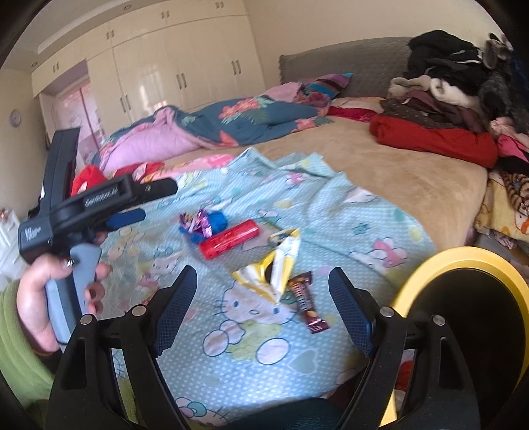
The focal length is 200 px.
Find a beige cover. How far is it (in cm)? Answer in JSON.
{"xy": [423, 178], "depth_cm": 37.3}
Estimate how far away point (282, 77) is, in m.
1.93
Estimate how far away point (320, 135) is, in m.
0.81
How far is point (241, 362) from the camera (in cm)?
16.7
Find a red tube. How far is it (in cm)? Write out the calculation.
Pixel: (237, 235)
Endpoints: (201, 252), (257, 224)
Size in the image = sqrt((257 - 201)**2 + (252 - 224)**2) = 63 px
True size ~ 9.7 cm
Distance = focal length * true size / size in the image = 200 * 9.7 / 63 = 30.8 cm
